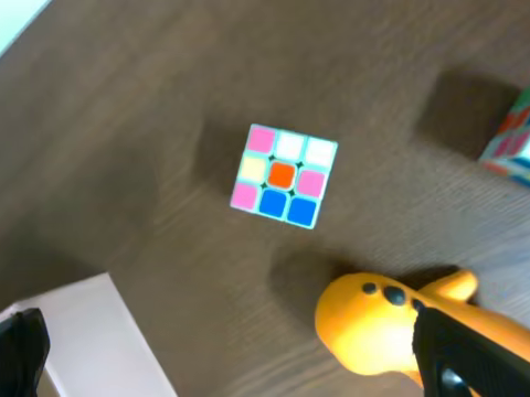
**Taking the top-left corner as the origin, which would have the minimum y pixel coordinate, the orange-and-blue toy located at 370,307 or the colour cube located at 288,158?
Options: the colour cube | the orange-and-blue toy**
the colour cube

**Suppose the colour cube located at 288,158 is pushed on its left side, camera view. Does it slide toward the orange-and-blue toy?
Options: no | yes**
yes

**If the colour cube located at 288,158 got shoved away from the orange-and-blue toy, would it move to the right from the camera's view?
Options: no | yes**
no

